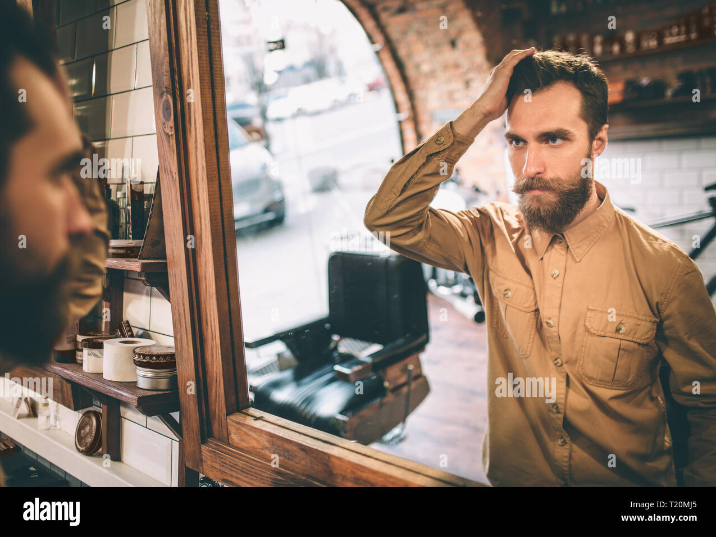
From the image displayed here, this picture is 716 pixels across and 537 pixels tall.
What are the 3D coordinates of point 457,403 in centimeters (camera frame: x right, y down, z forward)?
(70, 95, 327)

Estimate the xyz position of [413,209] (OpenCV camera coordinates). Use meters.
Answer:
(0.16, -0.17, 1.33)

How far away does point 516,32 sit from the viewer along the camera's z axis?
477 centimetres

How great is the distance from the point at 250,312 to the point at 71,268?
1.68 meters

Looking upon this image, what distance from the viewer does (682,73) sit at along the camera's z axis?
398 cm

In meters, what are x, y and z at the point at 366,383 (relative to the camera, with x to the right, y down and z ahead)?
(0.04, 0.55, 2.23)

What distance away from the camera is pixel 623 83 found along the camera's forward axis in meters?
4.26

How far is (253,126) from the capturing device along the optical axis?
20.7ft

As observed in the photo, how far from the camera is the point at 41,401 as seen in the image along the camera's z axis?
1.95 metres

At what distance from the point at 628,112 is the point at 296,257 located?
382 cm

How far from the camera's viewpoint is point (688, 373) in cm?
111

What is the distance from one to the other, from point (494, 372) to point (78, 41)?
1894 mm

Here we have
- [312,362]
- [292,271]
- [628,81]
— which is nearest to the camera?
[312,362]

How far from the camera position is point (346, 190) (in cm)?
623

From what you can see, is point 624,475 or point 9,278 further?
point 624,475

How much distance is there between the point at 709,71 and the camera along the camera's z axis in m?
3.83

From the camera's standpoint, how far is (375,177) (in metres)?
6.00

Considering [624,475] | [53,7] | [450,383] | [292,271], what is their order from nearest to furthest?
1. [624,475]
2. [53,7]
3. [450,383]
4. [292,271]

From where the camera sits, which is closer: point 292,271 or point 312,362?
point 312,362

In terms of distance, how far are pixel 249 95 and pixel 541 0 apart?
144 inches

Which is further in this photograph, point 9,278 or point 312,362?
point 312,362

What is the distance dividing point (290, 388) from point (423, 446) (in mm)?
1049

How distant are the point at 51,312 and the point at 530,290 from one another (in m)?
1.17
